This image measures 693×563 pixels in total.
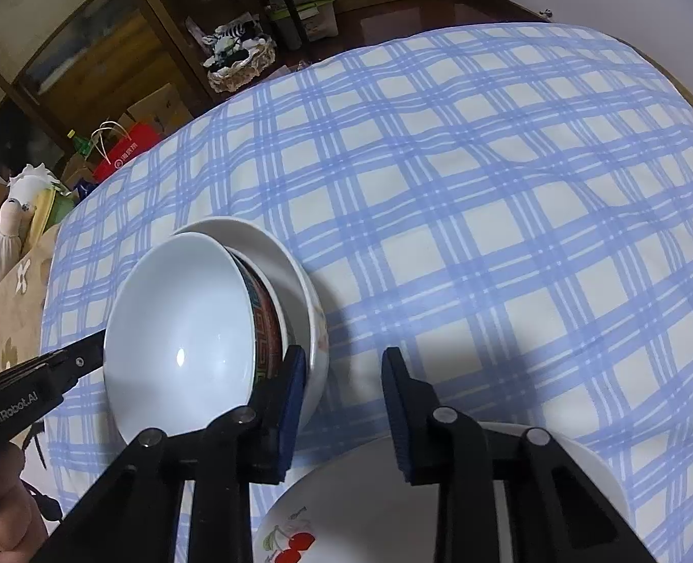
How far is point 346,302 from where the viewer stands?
0.575 feet

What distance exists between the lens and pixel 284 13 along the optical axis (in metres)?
0.96

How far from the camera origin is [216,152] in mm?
263

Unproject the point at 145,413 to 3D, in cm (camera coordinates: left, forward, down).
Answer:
(11.1, 13.7, 7.4)

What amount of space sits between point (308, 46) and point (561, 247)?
1.27 metres

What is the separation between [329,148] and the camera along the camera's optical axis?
0.23 meters

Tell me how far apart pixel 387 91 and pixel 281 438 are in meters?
0.28

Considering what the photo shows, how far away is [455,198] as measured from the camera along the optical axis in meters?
0.18

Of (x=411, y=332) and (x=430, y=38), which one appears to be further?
(x=430, y=38)

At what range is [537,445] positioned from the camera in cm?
6.3

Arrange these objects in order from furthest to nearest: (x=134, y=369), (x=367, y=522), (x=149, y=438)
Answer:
(x=134, y=369) → (x=367, y=522) → (x=149, y=438)

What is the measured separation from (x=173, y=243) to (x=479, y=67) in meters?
0.29

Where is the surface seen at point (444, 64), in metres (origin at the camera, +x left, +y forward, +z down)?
(-0.095, 0.238, -0.206)

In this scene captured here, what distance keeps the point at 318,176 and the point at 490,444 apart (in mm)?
197

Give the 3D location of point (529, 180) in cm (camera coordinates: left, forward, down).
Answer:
(-11.9, 17.1, -6.5)

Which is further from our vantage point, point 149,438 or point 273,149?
point 273,149

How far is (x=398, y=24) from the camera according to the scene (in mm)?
1155

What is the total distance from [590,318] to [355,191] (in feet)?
0.55

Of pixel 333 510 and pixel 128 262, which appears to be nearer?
pixel 333 510

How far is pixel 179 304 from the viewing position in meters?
0.16

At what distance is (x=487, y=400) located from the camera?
0.447 feet

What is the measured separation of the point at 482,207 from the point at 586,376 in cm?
11.5

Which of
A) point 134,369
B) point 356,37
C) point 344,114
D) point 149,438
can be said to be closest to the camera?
point 149,438
